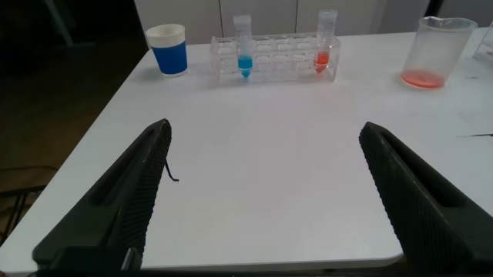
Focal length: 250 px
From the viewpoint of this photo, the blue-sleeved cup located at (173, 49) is 49 cm away.
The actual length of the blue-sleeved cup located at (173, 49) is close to 11 cm.
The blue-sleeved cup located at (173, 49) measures 6 cm across.
